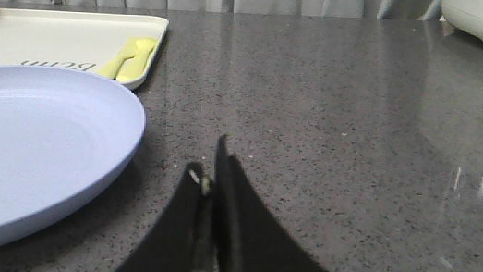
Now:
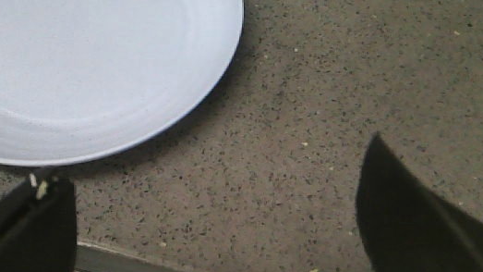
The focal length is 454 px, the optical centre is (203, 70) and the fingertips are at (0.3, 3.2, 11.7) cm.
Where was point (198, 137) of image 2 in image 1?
[106, 234]
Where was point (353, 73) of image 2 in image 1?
[260, 168]
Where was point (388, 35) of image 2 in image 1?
[285, 141]
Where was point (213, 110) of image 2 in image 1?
[123, 210]
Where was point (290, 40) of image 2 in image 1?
[197, 152]
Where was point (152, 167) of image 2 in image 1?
[52, 267]
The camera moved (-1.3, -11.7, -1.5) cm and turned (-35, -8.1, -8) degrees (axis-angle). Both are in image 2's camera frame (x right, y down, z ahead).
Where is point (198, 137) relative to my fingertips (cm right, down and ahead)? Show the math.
Match in image 1: (106, 234)
Lens distortion: small
Without the rotation = (106, 234) rotated by (35, 8.1, 8) degrees = (173, -63)
Shift in y = -63 - 137 = -200 px
Pixels from centre = -63 - 70 = -133 px
Depth = (focal length * move down - pixels from centre * move ahead) / shift = (454 * (-11.7) - (-133) * (-1.5)) / (-200) = (-5311.8 - 199.5) / (-200) = -5511.3 / (-200) = 27.6 cm
Right of the camera = (x - centre x) * depth / focal length = (198 - 203) * 27.6 / 454 = -0.3 cm
Down from the camera = (y - centre y) * depth / focal length = (137 - 70) * 27.6 / 454 = 4.1 cm
From the fingertips = (right, down, depth) - fingertips = (-0.3, 4.1, 27.6) - (0.3, 3.2, 11.7) = (-0.6, 0.9, 15.9) cm
Is that point where the fingertips would close? no
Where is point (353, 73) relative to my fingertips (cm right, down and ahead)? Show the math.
Match in image 1: (260, 168)
Lens distortion: small
Without the rotation = (260, 168) rotated by (35, 8.1, 8) degrees = (339, -109)
Shift in y = -109 - 73 = -182 px
Pixels from centre = -109 - 70 = -179 px
Depth = (focal length * move down - pixels from centre * move ahead) / shift = (454 * (-11.7) - (-179) * (-1.5)) / (-182) = (-5311.8 - 268.5) / (-182) = -5580.3 / (-182) = 30.7 cm
Right of the camera = (x - centre x) * depth / focal length = (353 - 203) * 30.7 / 454 = 10.1 cm
Down from the camera = (y - centre y) * depth / focal length = (73 - 70) * 30.7 / 454 = 0.2 cm
From the fingertips = (right, down, depth) - fingertips = (10.1, 0.2, 30.7) - (0.3, 3.2, 11.7) = (9.8, -3.0, 19.0) cm
Is that point where the fingertips would close? no
